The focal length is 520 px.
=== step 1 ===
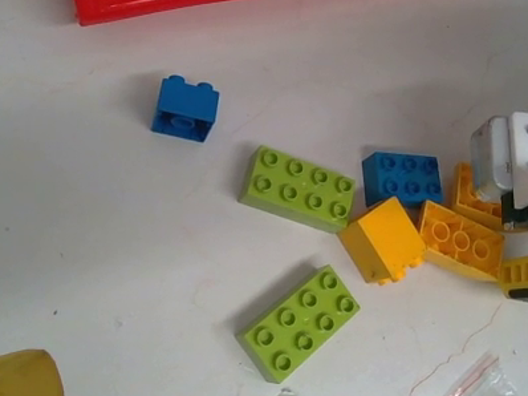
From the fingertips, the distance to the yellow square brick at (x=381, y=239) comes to 21 cm.
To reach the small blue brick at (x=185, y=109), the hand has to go left.
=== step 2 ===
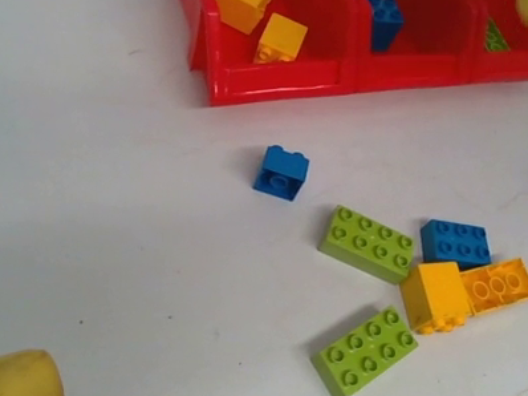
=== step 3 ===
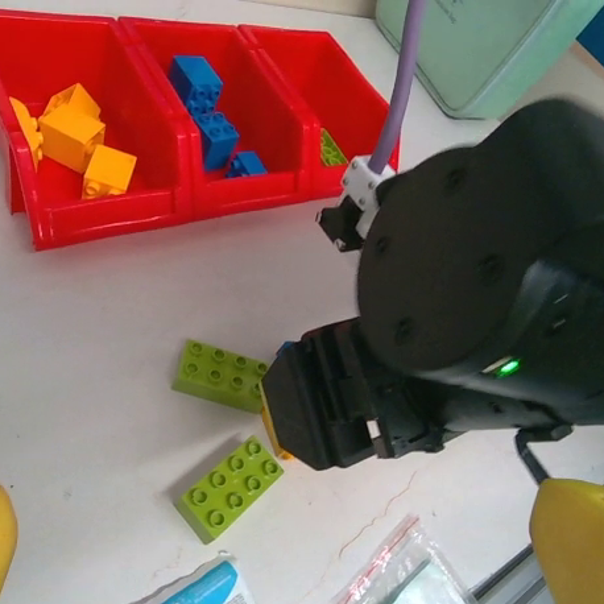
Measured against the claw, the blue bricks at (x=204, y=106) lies left.
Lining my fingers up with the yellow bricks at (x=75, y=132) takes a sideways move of 15 cm to the left.
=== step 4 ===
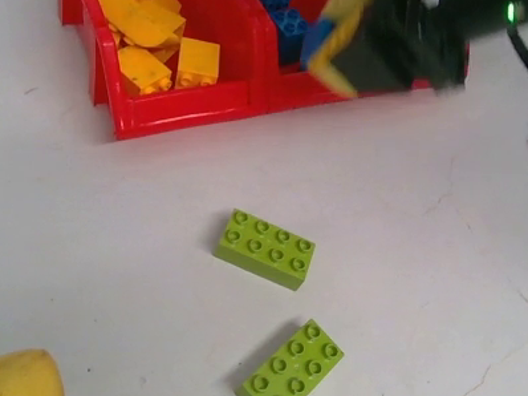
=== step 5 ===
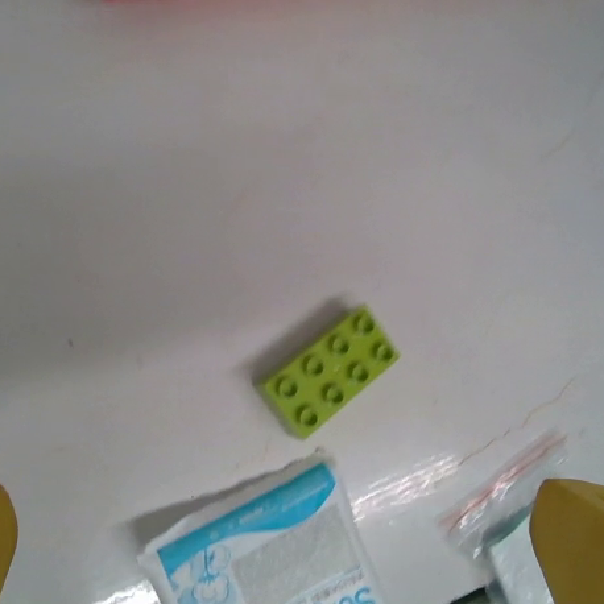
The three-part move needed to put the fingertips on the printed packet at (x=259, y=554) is 0 cm to the left, 13 cm down and 9 cm forward.
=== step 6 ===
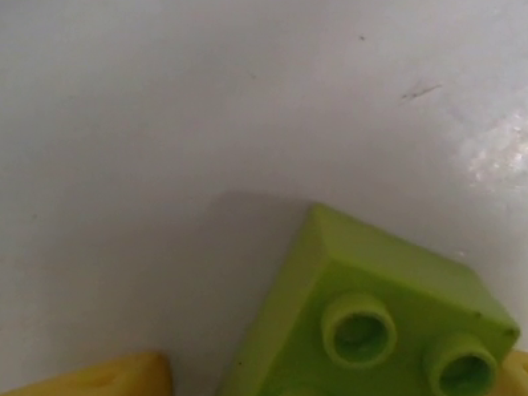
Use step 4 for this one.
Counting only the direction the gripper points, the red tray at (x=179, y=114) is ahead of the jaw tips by 29 cm.
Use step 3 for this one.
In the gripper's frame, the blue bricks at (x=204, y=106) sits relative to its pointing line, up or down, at 4 cm up.
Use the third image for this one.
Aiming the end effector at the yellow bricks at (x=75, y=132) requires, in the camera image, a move up.
